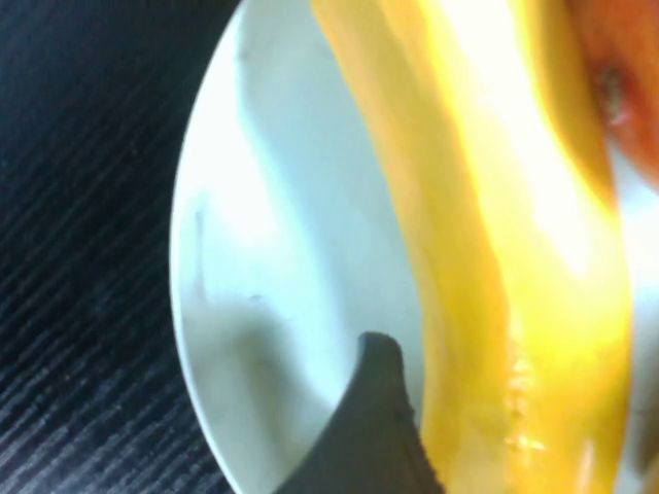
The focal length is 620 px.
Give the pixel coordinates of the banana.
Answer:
(494, 257)

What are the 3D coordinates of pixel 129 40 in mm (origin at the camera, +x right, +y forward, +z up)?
(-40, 127, 44)

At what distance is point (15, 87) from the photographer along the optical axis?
0.131 m

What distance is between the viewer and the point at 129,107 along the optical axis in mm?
131

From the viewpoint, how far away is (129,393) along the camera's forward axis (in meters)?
0.145

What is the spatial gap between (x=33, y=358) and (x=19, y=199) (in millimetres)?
37

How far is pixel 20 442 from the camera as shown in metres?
0.149

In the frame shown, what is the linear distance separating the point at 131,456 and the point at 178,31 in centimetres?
9.6

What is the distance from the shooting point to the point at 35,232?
138mm

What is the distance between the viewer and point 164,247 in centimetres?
13.7

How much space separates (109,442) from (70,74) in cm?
8.3

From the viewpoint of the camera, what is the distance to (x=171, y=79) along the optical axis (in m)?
0.128

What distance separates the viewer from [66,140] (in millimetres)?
133

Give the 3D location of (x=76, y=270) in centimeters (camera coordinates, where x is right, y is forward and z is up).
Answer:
(-5.5, 13.9, -0.3)

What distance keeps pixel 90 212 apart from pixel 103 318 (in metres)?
0.024
